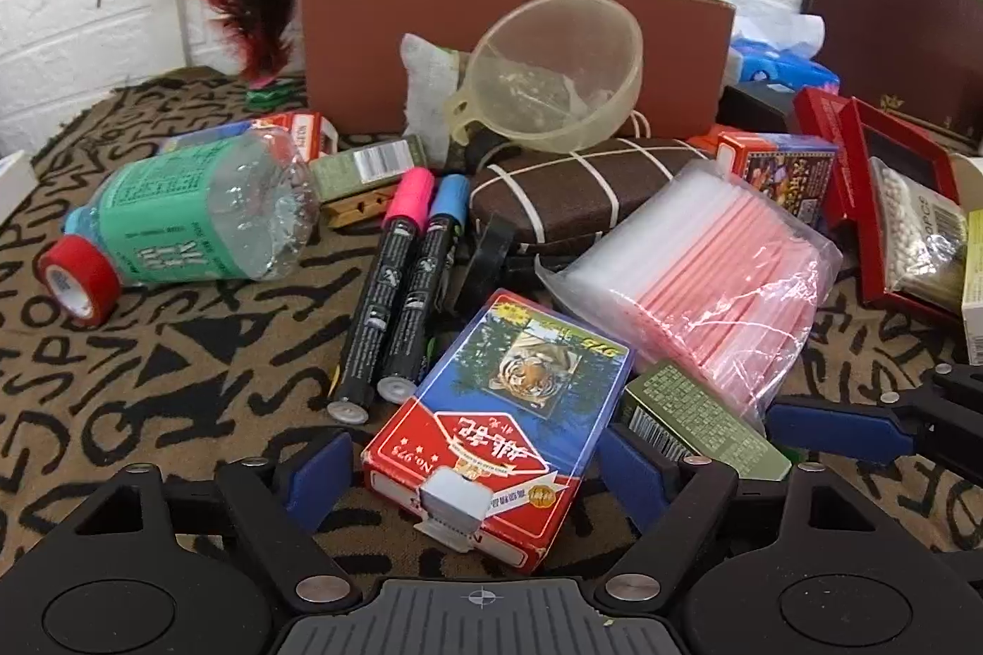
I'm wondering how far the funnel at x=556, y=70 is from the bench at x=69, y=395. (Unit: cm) Straight line: 28.7 centimeters.
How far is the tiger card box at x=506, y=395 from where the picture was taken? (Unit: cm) The camera is 16.7 centimeters from the tiger card box at x=506, y=395.
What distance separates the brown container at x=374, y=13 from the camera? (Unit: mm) It's about 268 millimeters away.
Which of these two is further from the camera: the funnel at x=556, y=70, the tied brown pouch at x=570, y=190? The funnel is the more distant one.
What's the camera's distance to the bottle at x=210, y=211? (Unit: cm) About 18.3 centimeters.
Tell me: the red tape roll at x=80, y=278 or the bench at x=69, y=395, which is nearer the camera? Pretty sure it's the bench.
